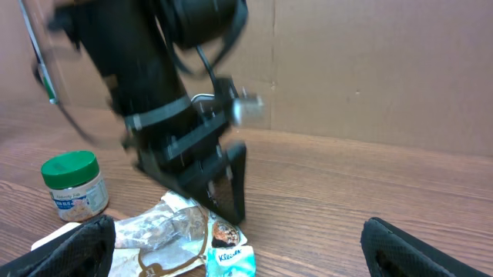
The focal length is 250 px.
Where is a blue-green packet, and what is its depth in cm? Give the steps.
Pixel: (229, 261)
Edge pixels: (206, 261), (254, 261)
Apparent size = 254 - 206 = 48 px
True size: about 5.1 cm
Depth = focal length * true size / apparent size = 250 * 5.1 / 48 = 26.6 cm
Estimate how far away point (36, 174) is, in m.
0.474
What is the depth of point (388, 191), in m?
0.416
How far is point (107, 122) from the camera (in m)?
0.718
